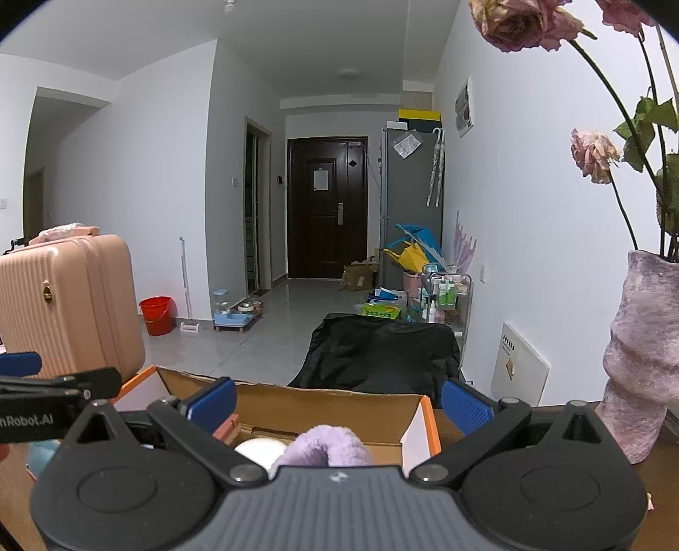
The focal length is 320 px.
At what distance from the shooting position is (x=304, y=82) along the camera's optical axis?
323.8 centimetres

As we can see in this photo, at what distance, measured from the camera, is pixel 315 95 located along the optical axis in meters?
3.67

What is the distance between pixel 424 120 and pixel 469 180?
1144mm

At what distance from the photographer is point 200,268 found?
2527mm

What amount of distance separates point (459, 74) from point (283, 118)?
10.046 feet

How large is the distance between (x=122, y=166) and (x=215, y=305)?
1.73 meters

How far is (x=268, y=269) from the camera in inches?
151.03

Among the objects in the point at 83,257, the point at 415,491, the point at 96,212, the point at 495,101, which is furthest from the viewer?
the point at 96,212

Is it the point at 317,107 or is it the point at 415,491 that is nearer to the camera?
the point at 415,491

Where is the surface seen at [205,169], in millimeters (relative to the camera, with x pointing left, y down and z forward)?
(1123, -1133, 2279)

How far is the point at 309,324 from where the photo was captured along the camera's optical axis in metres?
2.90

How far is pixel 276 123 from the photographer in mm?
3725

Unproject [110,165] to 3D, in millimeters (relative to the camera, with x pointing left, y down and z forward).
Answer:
(2317, -1421, 2310)

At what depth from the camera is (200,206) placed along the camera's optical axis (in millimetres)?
2367

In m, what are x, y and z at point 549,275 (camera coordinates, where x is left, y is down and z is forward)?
(-0.666, -0.097, 0.846)

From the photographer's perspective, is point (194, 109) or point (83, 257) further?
point (194, 109)

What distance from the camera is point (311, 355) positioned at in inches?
40.99

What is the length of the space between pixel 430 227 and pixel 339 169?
2176 millimetres

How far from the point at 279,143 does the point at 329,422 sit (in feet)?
14.53

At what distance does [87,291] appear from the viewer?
0.30 meters

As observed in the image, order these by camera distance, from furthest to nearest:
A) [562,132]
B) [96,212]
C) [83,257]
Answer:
1. [96,212]
2. [562,132]
3. [83,257]

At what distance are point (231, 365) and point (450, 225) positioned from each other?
1940 millimetres
